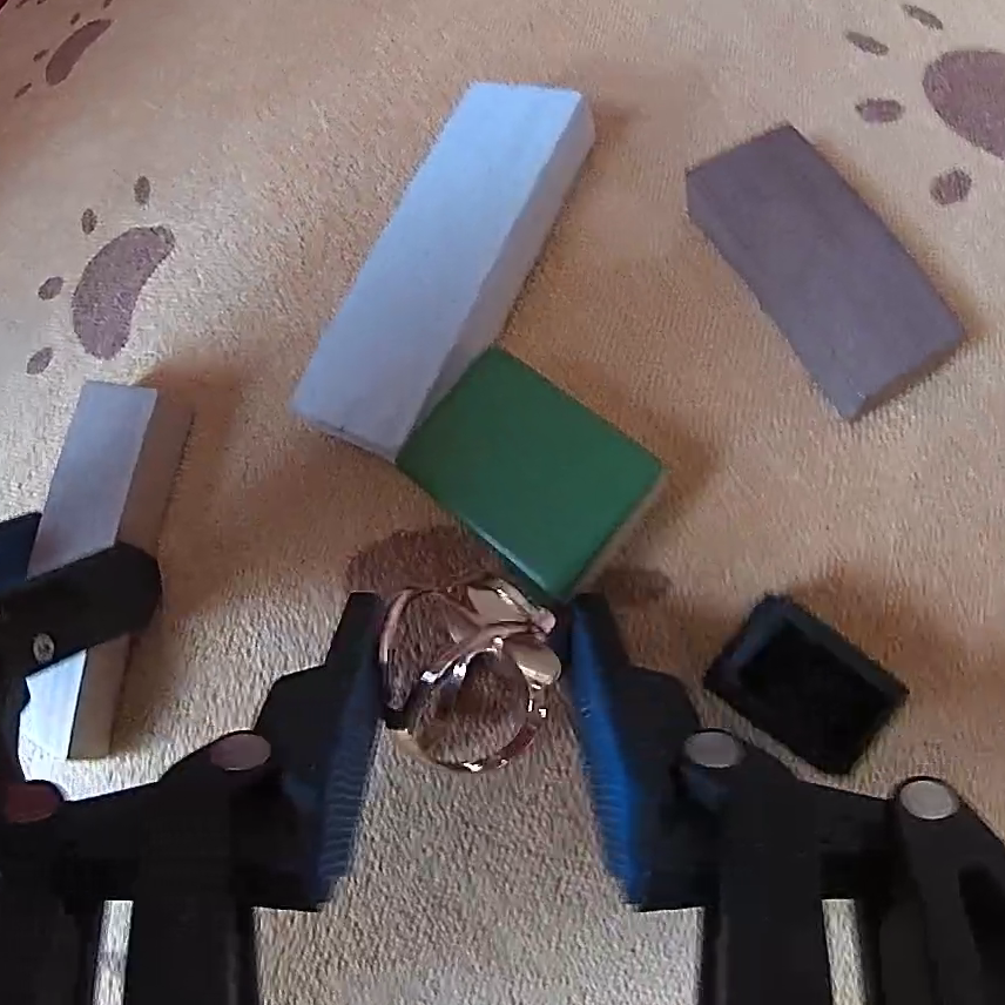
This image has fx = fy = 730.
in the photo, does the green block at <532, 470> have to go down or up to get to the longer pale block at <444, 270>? up
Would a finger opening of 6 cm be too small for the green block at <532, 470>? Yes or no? No.
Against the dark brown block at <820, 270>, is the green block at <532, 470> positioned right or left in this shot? left
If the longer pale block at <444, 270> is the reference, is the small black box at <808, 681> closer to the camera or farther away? closer
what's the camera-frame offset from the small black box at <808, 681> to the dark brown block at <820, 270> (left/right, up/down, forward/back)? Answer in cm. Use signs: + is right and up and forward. [1.5, 6.7, 2.8]
